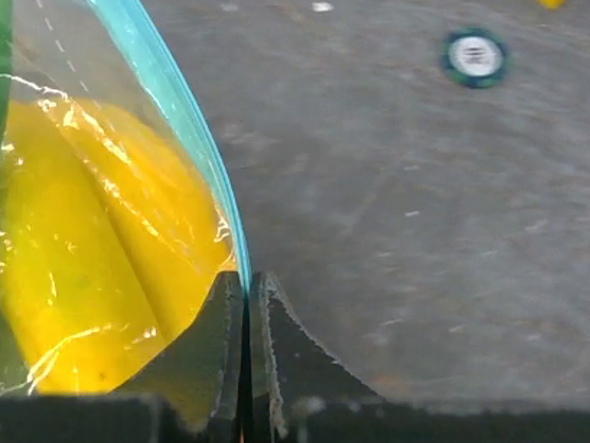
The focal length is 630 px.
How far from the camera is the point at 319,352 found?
95mm

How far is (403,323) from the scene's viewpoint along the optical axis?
31.5 cm

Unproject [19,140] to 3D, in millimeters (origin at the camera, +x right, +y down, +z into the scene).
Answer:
(-69, -20, 151)

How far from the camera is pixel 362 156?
0.342 meters

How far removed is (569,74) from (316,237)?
18.2 cm

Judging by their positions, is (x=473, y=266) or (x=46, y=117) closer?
(x=46, y=117)

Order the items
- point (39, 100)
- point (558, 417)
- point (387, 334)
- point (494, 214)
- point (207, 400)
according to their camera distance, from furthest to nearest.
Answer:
point (494, 214) > point (387, 334) > point (39, 100) > point (207, 400) > point (558, 417)

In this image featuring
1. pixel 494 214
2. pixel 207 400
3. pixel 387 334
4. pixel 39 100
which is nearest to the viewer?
pixel 207 400

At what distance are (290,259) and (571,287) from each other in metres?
0.146

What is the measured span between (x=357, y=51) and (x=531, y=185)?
0.402 feet

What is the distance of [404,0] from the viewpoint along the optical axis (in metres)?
0.377

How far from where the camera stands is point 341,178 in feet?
1.104

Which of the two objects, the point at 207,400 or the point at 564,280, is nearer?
the point at 207,400

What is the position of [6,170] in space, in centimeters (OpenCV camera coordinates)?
(-7.1, -1.3, 15.0)

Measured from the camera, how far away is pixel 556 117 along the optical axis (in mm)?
361

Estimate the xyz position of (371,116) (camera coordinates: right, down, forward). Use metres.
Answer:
(0.042, -0.059, 0.350)

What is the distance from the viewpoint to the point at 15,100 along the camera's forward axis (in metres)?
0.150

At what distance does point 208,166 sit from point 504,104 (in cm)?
25.9

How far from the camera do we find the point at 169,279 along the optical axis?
0.157 meters

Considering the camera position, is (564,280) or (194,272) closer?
(194,272)

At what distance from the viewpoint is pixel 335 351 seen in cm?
30.8

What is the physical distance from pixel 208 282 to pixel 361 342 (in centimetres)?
17.1
